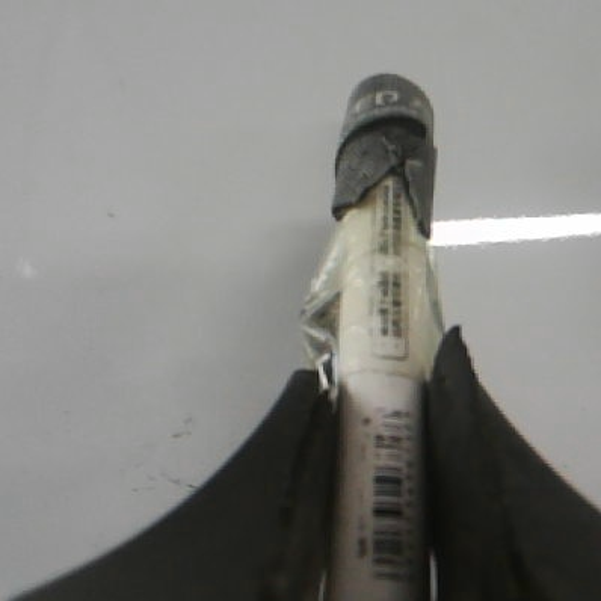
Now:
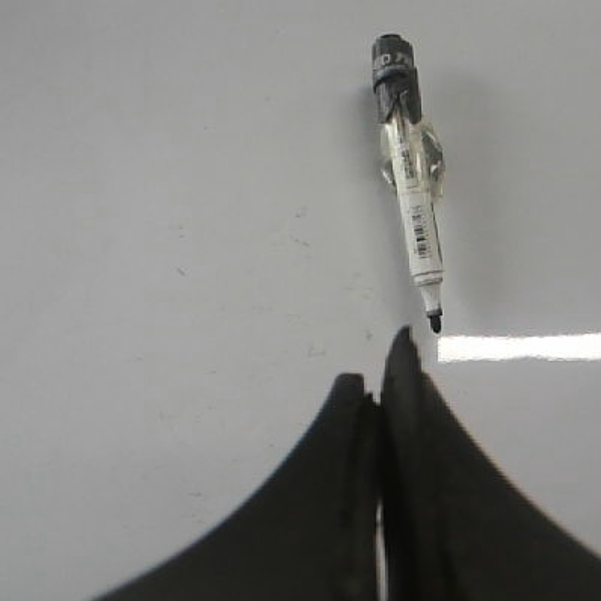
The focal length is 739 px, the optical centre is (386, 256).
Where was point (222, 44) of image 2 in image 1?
[67, 139]
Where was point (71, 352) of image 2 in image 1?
out of view
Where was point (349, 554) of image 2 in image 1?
on the gripper
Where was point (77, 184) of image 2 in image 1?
out of view
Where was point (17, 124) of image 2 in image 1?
out of view
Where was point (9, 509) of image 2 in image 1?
out of view
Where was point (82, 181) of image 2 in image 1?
out of view
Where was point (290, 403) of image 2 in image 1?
out of view
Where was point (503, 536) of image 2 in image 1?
on the gripper
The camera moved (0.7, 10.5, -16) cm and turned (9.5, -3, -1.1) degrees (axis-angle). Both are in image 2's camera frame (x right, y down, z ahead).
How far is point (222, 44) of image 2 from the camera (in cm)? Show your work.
Match in image 1: (67, 139)
Lens distortion: small
Without the rotation = (67, 139) rotated by (-9.5, 3, 1.1) degrees = (117, 258)
Parallax in y = 258 - 44 = 214 px
Pixels from centre = 258 - 256 = 2 px
Depth = (focal length * move down - pixels from centre * move ahead) / parallax = (739 * 10.5 - 2 * (-16)) / 214 = (7759.5 - (-32)) / 214 = 7791.5 / 214 = 36.4 cm
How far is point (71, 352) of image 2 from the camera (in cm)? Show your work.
Match in image 1: out of view, so can't triangulate
Depth ~ 33.9 cm
